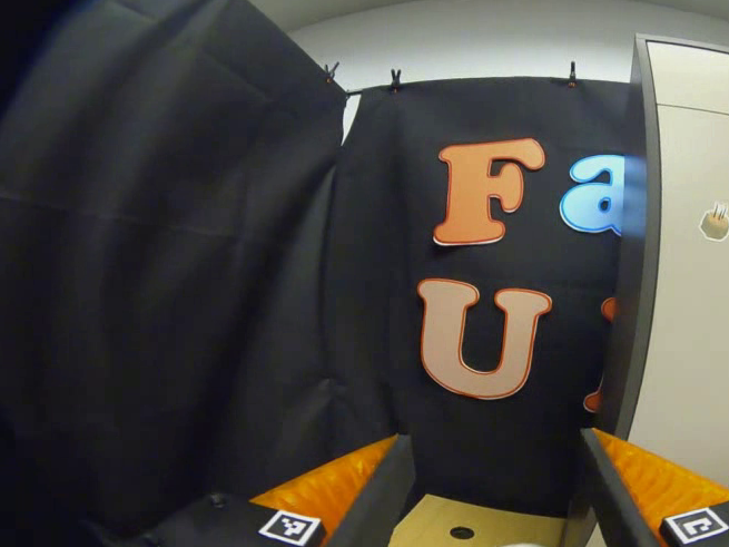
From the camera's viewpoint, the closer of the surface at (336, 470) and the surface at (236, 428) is the surface at (336, 470).
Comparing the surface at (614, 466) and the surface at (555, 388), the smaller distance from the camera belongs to the surface at (614, 466).
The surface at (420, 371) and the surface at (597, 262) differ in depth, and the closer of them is the surface at (597, 262).
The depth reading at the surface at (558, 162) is seventy-one centimetres.
